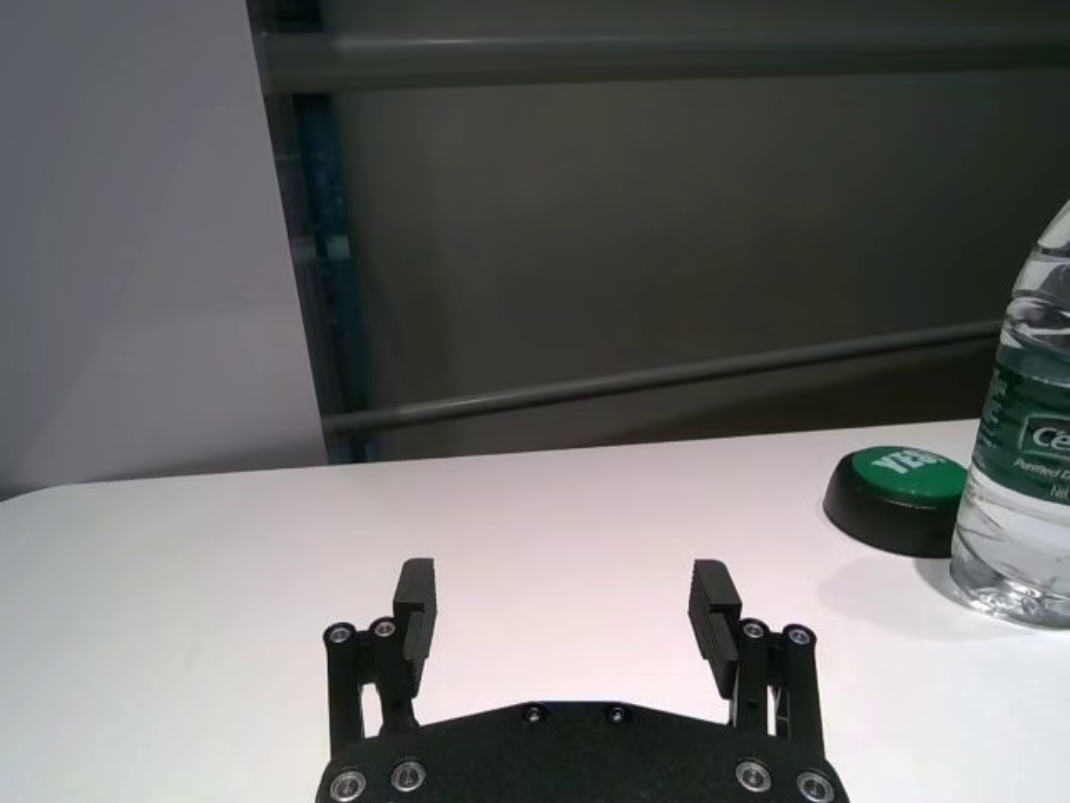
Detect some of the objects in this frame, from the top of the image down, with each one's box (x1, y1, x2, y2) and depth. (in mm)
- clear plastic water bottle: [951, 204, 1070, 627]; 300 mm
- green push button: [823, 445, 966, 557]; 354 mm

